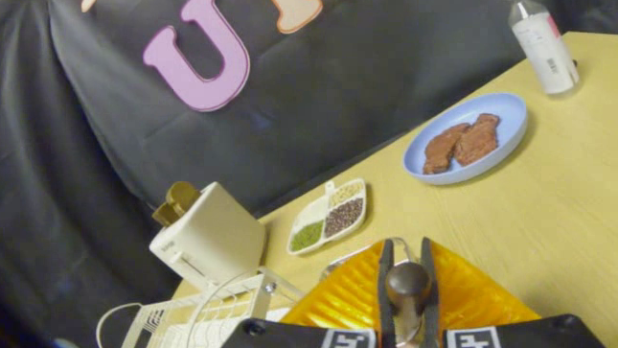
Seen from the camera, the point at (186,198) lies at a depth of 54.5 cm.
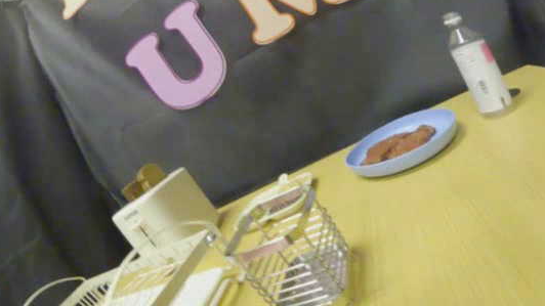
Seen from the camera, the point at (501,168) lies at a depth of 31.0 cm.
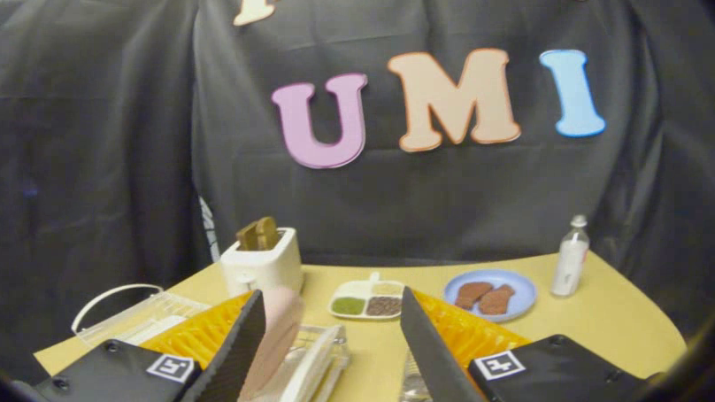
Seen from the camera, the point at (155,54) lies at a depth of 73.9 cm.
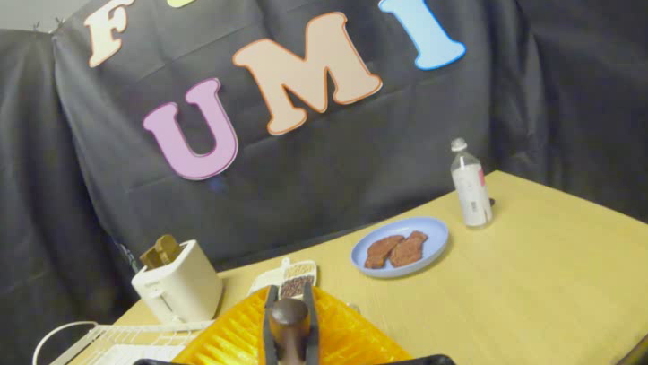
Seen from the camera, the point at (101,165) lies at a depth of 85.3 cm.
